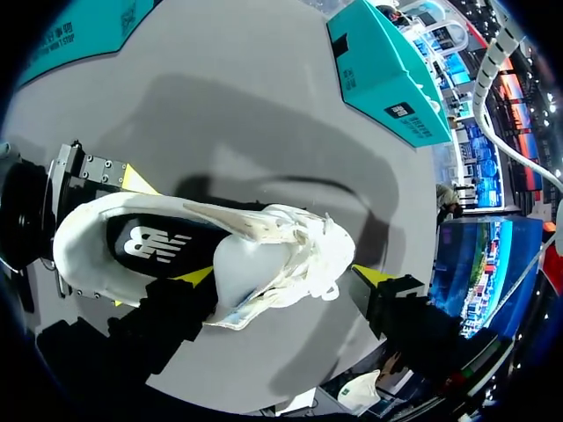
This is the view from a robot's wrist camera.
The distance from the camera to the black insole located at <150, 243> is 0.12 m.
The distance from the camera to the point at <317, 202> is 0.26 m.
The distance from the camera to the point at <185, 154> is 0.18 m.
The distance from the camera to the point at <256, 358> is 0.20 m.
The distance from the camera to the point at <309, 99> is 0.26 m.
